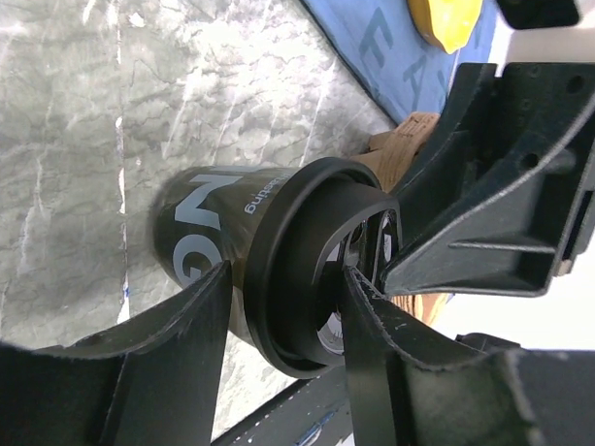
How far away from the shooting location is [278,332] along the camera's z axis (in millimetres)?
134

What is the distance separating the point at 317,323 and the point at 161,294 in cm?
10.7

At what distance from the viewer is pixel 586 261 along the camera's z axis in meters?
0.611

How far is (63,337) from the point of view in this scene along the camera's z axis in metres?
0.168

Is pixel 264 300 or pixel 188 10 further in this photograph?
pixel 188 10

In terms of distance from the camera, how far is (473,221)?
0.162 m

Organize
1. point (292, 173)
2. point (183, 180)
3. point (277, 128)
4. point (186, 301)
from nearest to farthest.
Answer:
1. point (186, 301)
2. point (292, 173)
3. point (183, 180)
4. point (277, 128)

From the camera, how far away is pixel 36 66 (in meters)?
0.141

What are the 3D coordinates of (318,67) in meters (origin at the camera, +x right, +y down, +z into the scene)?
(0.015, -0.111, 0.271)

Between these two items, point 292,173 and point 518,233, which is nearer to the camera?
point 292,173

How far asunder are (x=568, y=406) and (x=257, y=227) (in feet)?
0.342

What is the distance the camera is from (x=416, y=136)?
0.282 m

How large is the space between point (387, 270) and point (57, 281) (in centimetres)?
14.1

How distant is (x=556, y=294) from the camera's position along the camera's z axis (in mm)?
637

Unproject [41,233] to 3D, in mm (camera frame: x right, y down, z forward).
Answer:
(-104, 4, 153)

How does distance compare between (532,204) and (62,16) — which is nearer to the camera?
(62,16)

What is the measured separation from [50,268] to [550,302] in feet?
2.407

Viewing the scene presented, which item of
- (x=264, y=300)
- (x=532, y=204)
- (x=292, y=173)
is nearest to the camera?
(x=264, y=300)

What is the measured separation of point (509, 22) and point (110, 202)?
21.7 cm

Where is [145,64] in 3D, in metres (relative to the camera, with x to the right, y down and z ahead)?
(-0.069, -0.072, 0.172)

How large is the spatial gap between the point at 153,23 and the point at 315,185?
0.366ft

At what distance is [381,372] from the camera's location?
7.0 cm

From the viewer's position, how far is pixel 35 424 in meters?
0.045
